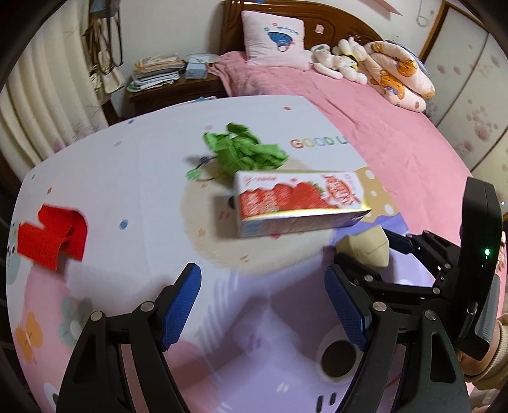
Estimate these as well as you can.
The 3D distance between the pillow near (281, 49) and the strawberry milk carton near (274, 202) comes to 106.5 cm.
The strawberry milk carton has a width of 5.4 cm.
